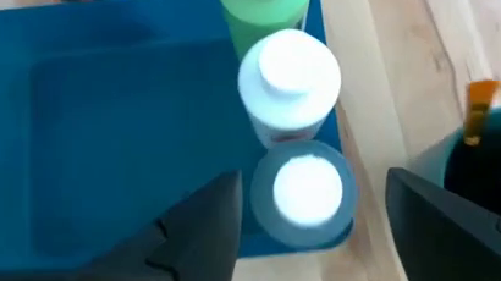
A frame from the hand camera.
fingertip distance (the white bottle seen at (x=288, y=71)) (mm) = 69
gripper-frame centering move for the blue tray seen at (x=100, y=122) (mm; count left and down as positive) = +163, +60
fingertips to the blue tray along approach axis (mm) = 209
